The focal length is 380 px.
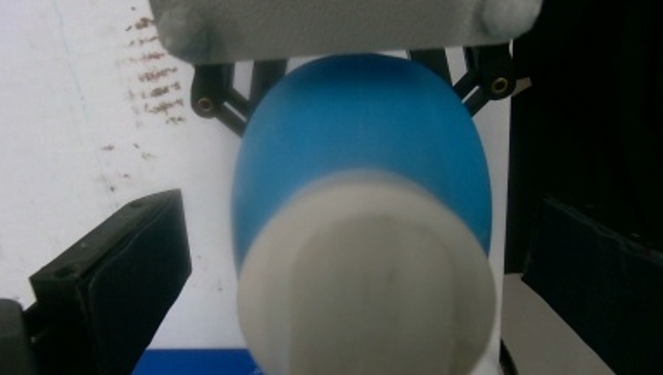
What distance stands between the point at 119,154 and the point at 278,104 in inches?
9.90

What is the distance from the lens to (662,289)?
0.235 ft

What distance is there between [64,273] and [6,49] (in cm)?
28.7

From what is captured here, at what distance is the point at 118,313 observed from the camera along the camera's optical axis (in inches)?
3.07

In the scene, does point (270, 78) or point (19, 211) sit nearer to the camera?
point (270, 78)

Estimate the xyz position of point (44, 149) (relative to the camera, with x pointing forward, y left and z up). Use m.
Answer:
(0.279, 0.220, 0.029)

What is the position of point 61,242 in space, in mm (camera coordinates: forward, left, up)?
(299, 223, -46)

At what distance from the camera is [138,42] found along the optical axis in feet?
0.833

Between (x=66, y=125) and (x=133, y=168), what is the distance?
58 millimetres

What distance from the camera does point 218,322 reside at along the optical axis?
309mm

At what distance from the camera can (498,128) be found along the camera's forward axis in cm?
25.6

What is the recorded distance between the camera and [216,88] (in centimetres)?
10.2

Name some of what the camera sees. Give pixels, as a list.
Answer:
- white cap (368, 289)

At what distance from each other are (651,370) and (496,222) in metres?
0.206

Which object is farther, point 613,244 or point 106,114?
point 106,114

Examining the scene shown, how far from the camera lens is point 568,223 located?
3.62 inches

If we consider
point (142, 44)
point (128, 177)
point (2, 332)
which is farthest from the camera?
point (128, 177)

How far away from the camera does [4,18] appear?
0.838 ft
